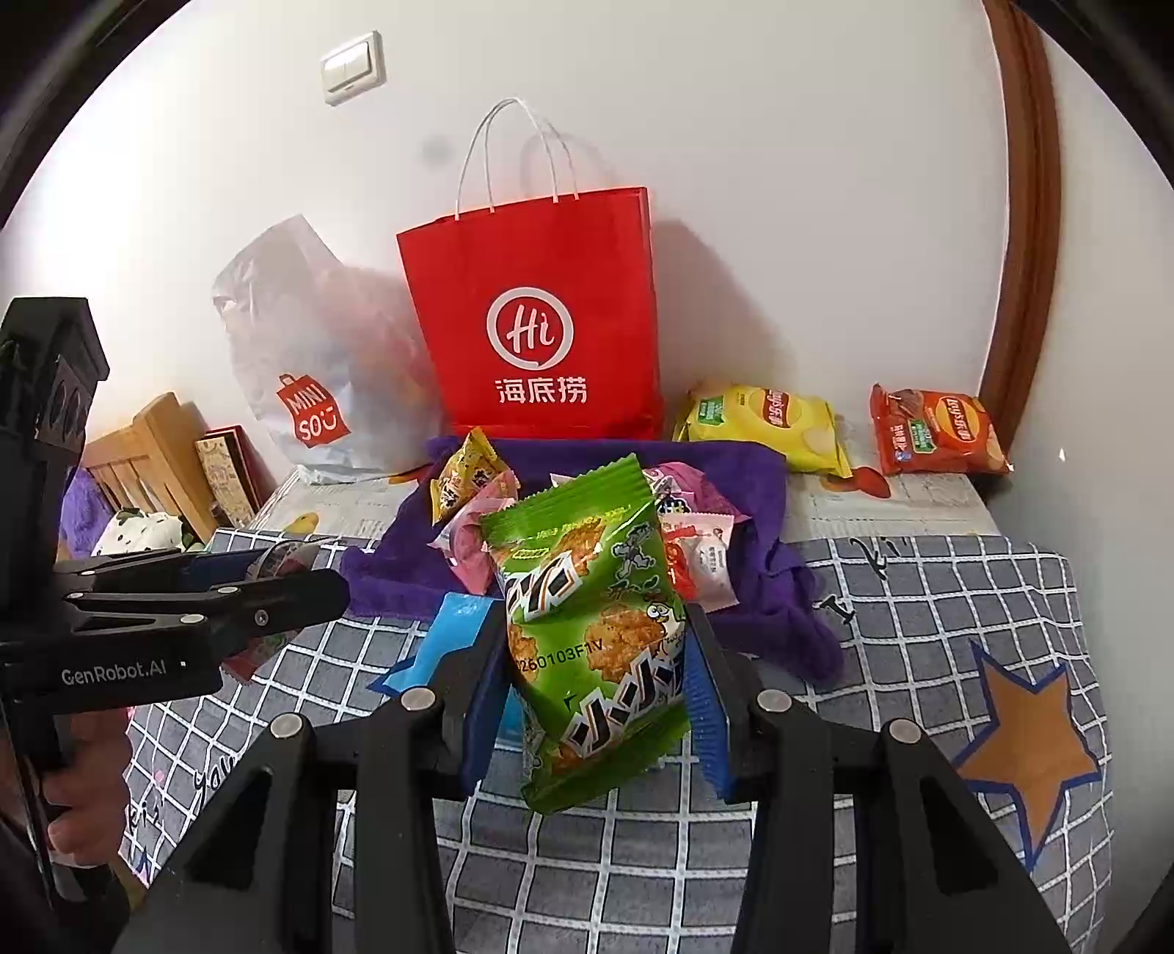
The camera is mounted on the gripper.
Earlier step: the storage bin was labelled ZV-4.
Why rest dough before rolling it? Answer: Resting relaxes the gluten, so the dough rolls out more easily.
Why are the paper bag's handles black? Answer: The paper bag's handles are white, not black.
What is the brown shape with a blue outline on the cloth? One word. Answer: Star
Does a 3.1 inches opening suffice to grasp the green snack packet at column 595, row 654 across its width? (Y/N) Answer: Y.
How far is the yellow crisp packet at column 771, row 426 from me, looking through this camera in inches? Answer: It's about 17.5 inches away.
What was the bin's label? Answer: The storage bin was labelled ZV-4.
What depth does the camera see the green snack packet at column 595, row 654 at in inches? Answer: Close to 3.9 inches.
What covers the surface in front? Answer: A grey cloth with a white grid pattern covers it.
